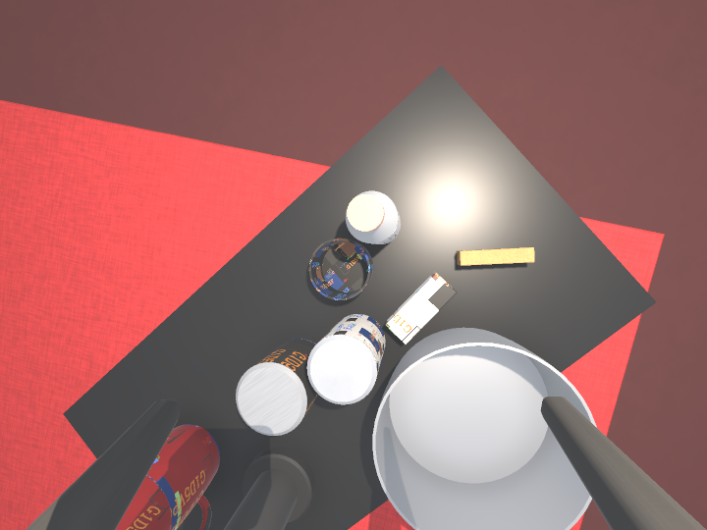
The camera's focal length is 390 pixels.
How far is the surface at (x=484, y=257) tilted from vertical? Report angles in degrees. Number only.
90
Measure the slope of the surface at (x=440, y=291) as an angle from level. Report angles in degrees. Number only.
0
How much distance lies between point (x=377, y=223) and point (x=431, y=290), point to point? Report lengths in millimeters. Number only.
145
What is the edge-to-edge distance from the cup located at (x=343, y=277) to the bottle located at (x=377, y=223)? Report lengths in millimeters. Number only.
8
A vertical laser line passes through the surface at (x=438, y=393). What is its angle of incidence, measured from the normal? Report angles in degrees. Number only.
0
